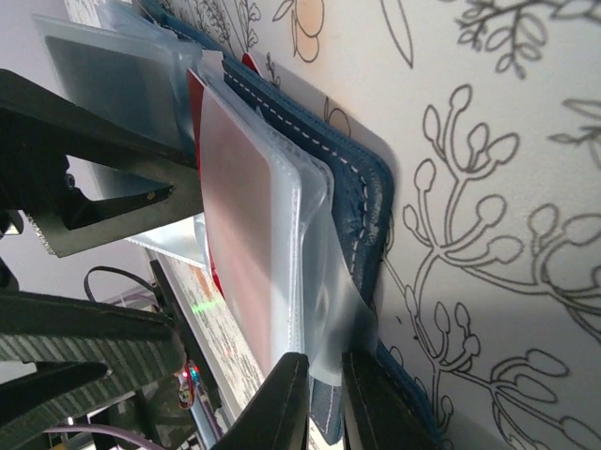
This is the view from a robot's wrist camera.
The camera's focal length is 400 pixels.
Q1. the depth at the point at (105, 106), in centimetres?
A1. Around 14.0 cm.

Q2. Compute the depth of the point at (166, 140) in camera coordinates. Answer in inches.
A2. It's about 5.4 in away.

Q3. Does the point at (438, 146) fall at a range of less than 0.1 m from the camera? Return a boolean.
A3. True

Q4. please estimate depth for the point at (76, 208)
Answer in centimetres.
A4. I'd say 15.5 cm.

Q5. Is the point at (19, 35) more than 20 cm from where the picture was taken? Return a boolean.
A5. True

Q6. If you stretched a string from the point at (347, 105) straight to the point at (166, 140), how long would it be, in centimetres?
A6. That's roughly 8.7 cm.

